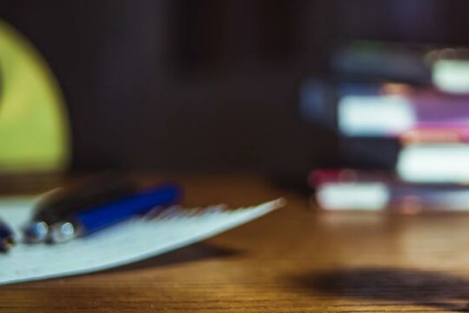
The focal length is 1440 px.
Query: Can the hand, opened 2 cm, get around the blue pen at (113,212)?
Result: Yes
